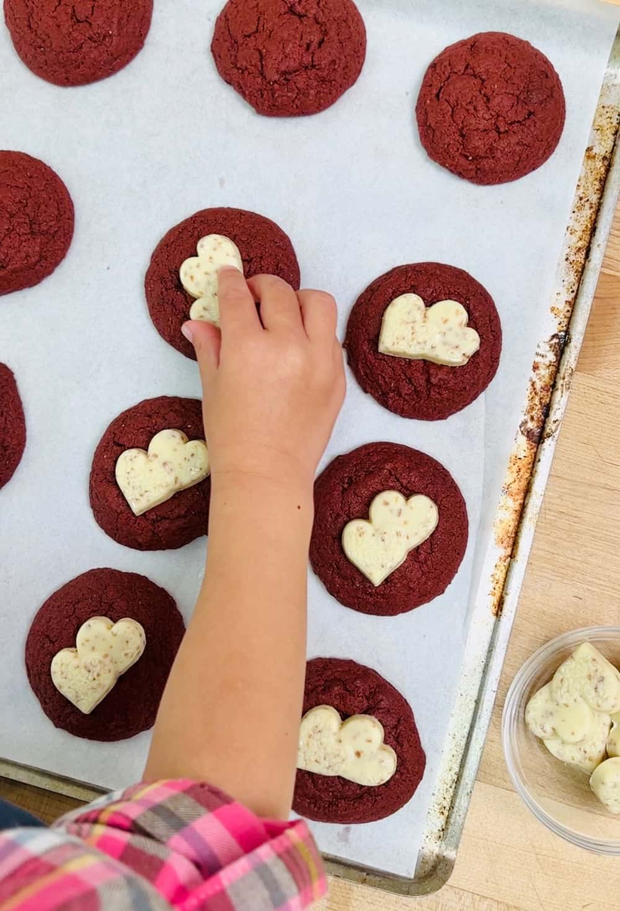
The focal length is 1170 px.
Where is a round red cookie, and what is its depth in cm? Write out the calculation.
Pixel: (356, 501)
Opposite edges: (376, 443), (397, 612)
Size in the image = sqrt((397 - 376)^2 + (612 - 443)^2) = 170 px
Physical size ≈ 7.5 cm
Depth = focal length * physical size / size in the image = 1170 * 7.5 / 170 = 51.6 cm
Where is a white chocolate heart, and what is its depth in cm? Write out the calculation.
Pixel: (428, 331)
Opposite edges: (381, 323), (480, 343)
Size in the image = sqrt((480 - 381)^2 + (343 - 323)^2) = 101 px
Physical size ≈ 4.3 cm
Depth = focal length * physical size / size in the image = 1170 * 4.3 / 101 = 49.8 cm
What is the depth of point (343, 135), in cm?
53.5
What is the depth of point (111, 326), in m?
0.54
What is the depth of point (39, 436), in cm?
53.2
